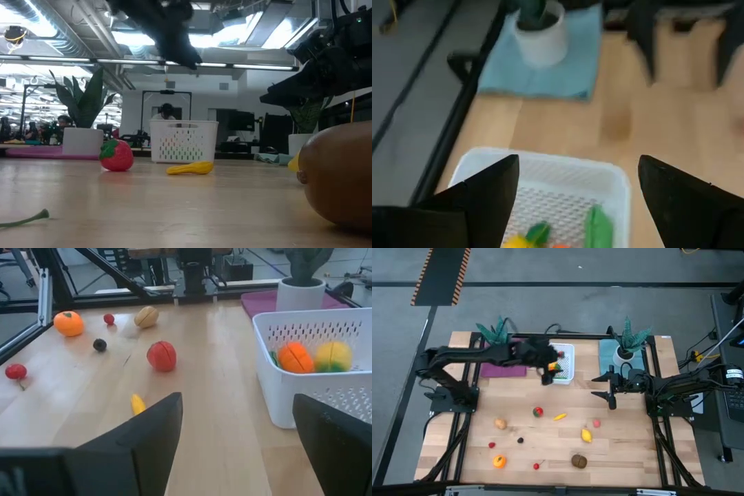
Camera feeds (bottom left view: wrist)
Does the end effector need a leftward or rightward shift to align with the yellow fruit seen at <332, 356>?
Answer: right
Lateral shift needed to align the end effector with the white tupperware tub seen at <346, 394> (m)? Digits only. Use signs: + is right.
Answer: 0.113
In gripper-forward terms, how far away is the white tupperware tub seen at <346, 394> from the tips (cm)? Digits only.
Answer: 9.3
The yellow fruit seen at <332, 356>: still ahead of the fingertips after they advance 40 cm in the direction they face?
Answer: Nope
